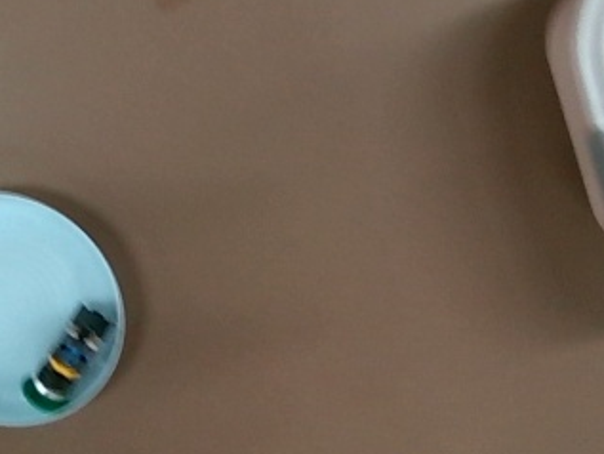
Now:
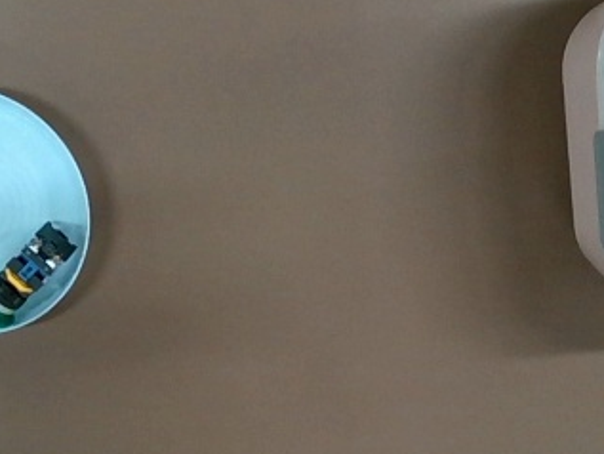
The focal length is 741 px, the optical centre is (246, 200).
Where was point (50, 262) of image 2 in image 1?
[91, 344]
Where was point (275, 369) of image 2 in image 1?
[327, 401]
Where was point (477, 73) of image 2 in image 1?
[465, 79]
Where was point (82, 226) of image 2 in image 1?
[113, 302]
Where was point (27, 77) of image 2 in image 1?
[32, 171]
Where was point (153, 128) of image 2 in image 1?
[161, 196]
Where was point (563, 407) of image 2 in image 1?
out of view
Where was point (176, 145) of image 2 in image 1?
[186, 208]
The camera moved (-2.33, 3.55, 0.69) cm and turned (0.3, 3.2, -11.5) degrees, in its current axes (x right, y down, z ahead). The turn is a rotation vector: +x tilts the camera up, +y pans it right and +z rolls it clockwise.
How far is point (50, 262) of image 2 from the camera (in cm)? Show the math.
Match in image 1: (91, 344)
Lens distortion: small
Without the rotation = (91, 344) rotated by (-0.3, -3.2, 11.5) degrees = (21, 312)
Parallax in y = 312 - 262 = 50 px
Pixels from centre = 312 - 200 = 112 px
Depth = (focal length · move down - pixels from centre · move ahead) / parallax = (741 · 3.55 - 112 · 0.69) / 50 = (2630.55 - 77.28) / 50 = 2553.27 / 50 = 51.1 cm
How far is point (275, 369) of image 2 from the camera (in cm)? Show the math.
Match in image 1: (327, 401)
Lens distortion: small
Without the rotation = (327, 401) rotated by (-0.3, -3.2, 11.5) degrees = (244, 413)
Parallax in y = 413 - 369 = 44 px
Pixels from centre = 413 - 200 = 213 px
Depth = (focal length · move down - pixels from centre · move ahead) / parallax = (741 · 3.55 - 213 · 0.69) / 44 = (2630.55 - 146.97) / 44 = 2483.58 / 44 = 56.4 cm
